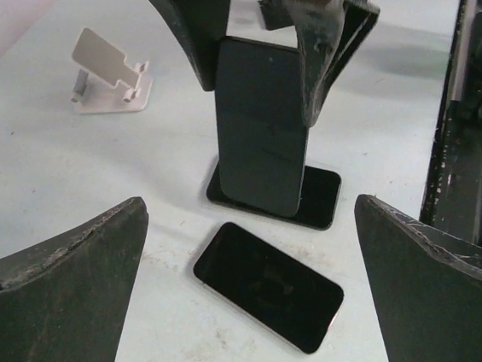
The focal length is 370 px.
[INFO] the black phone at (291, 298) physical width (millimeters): 67
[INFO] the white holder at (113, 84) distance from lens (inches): 19
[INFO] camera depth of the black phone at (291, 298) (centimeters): 36
